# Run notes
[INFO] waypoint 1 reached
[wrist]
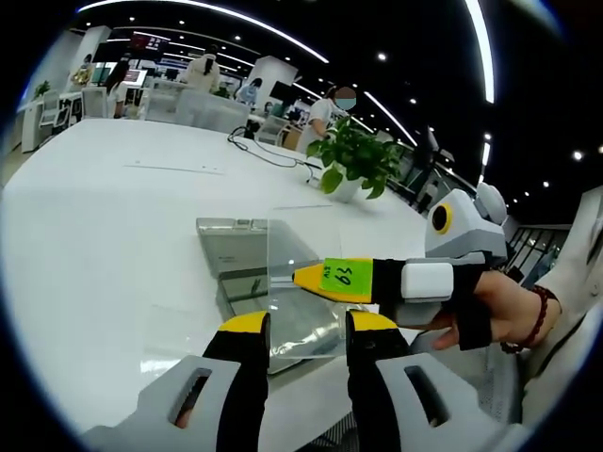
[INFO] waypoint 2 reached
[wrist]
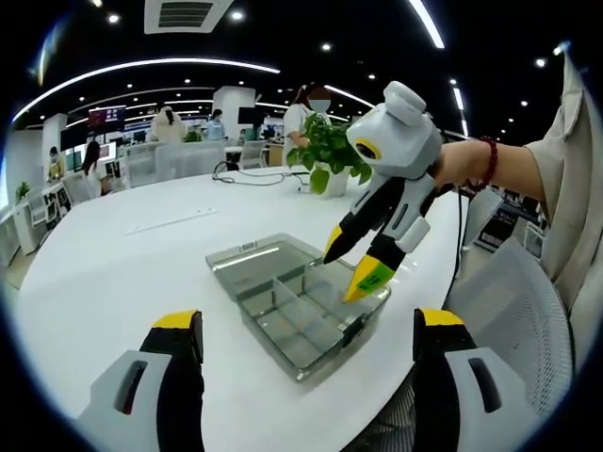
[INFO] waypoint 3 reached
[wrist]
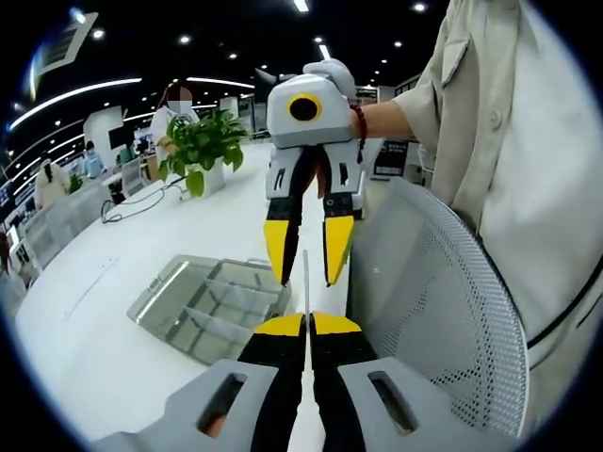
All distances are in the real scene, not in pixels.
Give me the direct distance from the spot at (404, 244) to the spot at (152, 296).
39.2 centimeters
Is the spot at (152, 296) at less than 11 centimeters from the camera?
No
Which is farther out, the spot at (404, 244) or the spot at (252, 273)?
The spot at (252, 273)
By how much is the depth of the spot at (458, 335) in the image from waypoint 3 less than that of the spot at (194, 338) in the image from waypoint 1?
4.4 centimeters
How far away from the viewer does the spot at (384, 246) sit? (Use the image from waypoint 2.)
16.0 centimeters
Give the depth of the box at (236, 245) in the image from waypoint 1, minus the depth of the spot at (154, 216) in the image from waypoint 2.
-20.5 centimeters
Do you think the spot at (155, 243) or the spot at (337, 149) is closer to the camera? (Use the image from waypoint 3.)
The spot at (337, 149)
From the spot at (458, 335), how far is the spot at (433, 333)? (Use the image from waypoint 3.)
3.6 centimeters
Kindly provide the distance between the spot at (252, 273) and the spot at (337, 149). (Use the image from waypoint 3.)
21.3 centimeters
